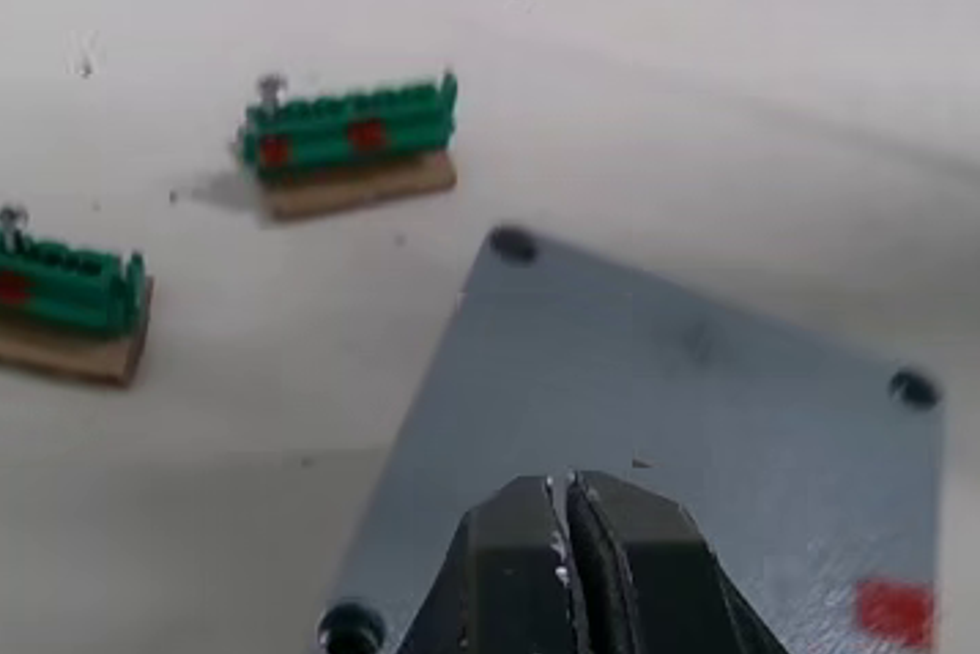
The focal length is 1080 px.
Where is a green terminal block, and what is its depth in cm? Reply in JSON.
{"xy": [351, 129], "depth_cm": 23.1}
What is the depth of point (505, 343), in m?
0.151
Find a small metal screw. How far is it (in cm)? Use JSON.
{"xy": [9, 217], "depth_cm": 18.9}
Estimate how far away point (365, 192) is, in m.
0.237
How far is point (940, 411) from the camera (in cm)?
15.8
